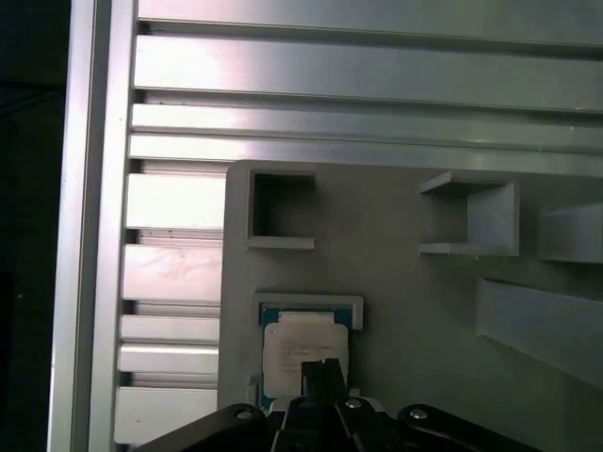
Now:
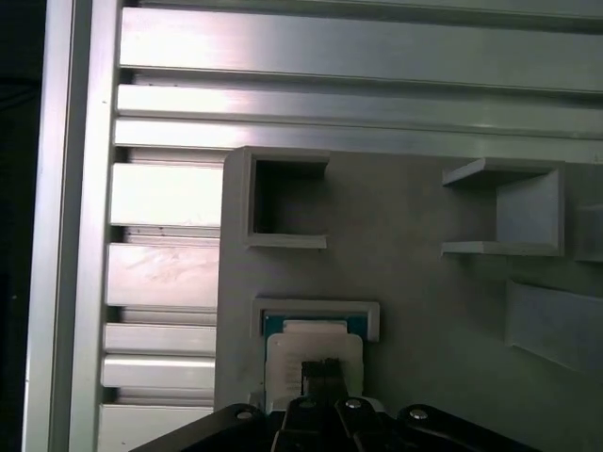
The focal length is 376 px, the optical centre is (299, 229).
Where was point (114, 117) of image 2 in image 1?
[129, 132]
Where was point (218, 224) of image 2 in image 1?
[220, 227]
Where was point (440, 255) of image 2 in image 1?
[417, 255]
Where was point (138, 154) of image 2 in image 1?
[150, 166]
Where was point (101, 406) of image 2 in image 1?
[118, 388]
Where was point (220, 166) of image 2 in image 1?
[223, 176]
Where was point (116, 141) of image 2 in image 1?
[131, 154]
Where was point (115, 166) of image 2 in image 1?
[130, 176]
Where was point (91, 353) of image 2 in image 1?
[109, 342]
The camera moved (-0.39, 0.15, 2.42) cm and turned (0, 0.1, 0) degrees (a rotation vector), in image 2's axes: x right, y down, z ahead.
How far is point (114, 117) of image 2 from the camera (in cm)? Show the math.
In image 1: (129, 132)
Lens distortion: small
Corrected for the turn = (129, 132) rotated by (0, -0.1, 0) degrees = (128, 132)
Parallax in y = 132 - 117 = 15 px
Pixels from centre = 132 - 229 = -97 px
Depth = (focal length × move down - pixels from centre × move ahead) / parallax = (376 × 0.15 - (-97) × 2.42) / 15 = (56.4 - (-234.74)) / 15 = 291.14 / 15 = 19.4 cm
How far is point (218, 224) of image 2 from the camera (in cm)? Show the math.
In image 1: (220, 227)
Lens distortion: small
Corrected for the turn = (220, 227) rotated by (0, -0.1, 0) degrees = (219, 227)
Parallax in y = 227 - 224 = 3 px, too small to triangulate
Depth by eye ≈ 18.7 cm
